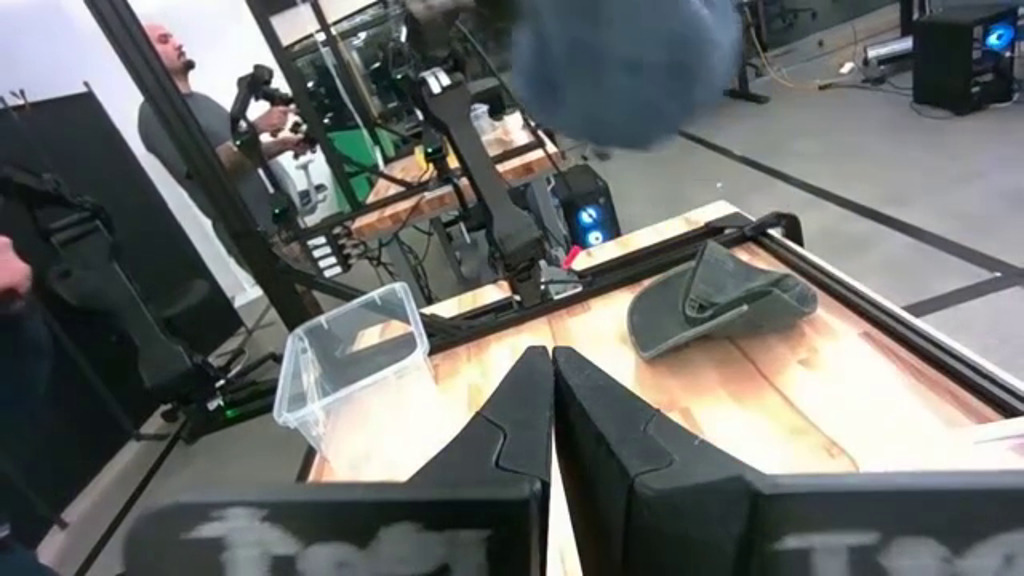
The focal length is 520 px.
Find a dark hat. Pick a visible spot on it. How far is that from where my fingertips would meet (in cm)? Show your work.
Where the fingertips would meet: at (560, 373), depth ≈ 10.9 cm
Dark hat: at (709, 290), depth ≈ 70.5 cm
Forward = object depth - fingertip depth = 70.5 - 10.9 = 59.6 cm
Right of the fingertips ≈ 26.0 cm
Down from the fingertips ≈ -1.0 cm
Total distance = sqrt(forward^2 + right^2 + down^2) = sqrt(59.6^2 + 26.0^2 + (-1.0)^2) = 65.0 cm
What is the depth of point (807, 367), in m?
0.564
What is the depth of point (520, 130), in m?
2.166
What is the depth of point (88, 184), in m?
2.816
